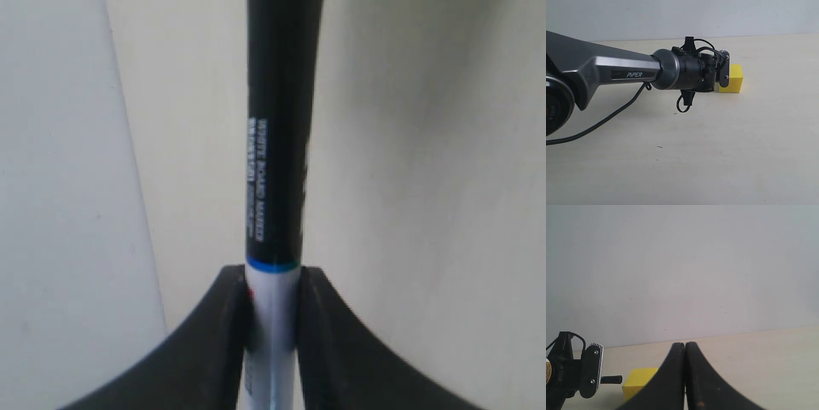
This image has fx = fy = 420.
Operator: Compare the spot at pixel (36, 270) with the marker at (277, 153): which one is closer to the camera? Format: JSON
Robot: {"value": "marker at (277, 153)"}
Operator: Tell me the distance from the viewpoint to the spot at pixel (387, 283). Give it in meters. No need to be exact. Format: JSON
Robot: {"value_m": 0.18}
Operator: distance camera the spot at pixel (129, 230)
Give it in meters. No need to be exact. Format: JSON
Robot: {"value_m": 0.41}
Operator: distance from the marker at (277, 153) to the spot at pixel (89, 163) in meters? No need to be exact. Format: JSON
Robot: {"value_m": 0.32}
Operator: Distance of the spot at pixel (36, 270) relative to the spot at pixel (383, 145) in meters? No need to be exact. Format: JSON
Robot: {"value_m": 0.33}
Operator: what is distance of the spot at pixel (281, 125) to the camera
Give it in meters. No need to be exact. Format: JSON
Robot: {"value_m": 0.08}
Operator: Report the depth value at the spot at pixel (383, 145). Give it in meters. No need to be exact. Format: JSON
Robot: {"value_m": 0.16}
